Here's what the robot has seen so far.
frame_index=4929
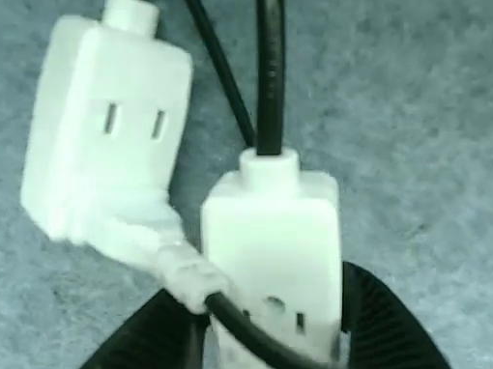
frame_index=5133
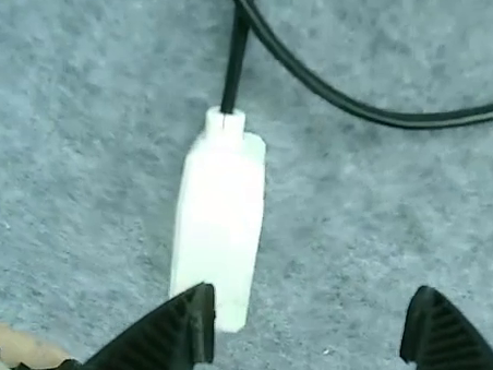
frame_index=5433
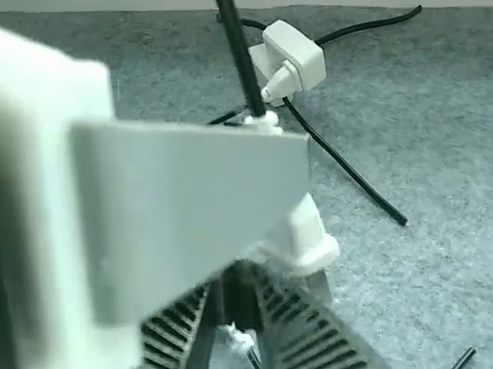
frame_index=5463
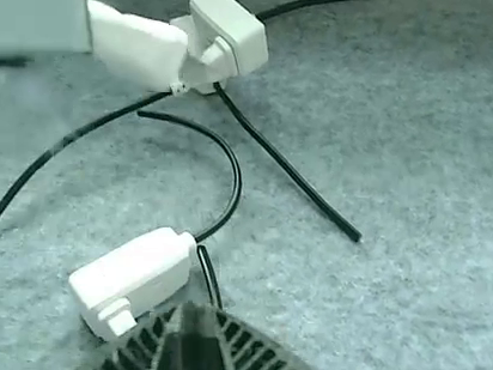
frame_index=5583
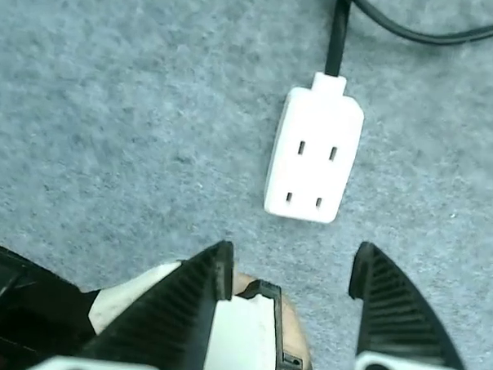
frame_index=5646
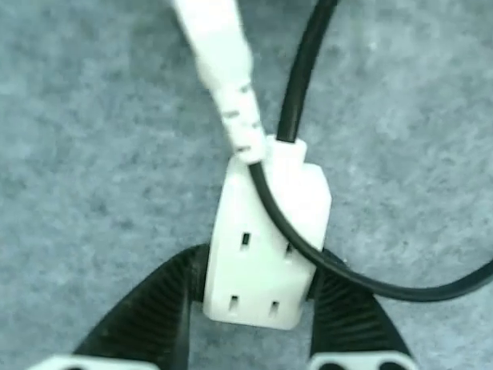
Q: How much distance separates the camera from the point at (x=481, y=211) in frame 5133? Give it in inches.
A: approximately 5.5 inches
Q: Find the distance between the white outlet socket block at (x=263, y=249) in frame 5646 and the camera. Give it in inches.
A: approximately 4.2 inches
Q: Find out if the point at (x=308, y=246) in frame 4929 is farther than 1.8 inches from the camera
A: yes
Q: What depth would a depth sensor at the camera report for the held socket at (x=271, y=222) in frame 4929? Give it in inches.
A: approximately 3.8 inches
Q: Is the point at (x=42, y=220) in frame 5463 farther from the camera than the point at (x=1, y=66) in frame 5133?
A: yes
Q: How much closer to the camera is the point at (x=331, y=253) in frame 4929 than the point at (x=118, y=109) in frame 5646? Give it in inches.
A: 1.2 inches
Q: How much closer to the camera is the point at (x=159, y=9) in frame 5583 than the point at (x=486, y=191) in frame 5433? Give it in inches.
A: 5.3 inches
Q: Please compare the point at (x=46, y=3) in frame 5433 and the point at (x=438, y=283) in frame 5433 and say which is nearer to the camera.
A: the point at (x=438, y=283) in frame 5433
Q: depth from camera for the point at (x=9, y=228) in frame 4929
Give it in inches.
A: approximately 5.6 inches
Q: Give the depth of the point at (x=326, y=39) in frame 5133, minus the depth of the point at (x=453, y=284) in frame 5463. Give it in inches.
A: -5.0 inches
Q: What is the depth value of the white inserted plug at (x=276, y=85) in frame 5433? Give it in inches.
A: approximately 11.6 inches
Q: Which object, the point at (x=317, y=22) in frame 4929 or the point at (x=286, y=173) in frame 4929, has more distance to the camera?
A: the point at (x=317, y=22) in frame 4929
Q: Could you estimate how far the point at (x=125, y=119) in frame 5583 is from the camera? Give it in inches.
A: approximately 6.2 inches
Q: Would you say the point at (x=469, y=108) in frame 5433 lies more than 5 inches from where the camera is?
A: yes
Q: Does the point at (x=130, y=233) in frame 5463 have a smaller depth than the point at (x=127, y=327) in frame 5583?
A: no
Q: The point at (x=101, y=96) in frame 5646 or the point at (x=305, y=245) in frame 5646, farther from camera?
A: the point at (x=101, y=96) in frame 5646
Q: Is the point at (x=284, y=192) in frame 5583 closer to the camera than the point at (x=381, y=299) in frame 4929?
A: no
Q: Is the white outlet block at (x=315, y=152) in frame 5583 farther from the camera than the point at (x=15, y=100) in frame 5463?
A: no
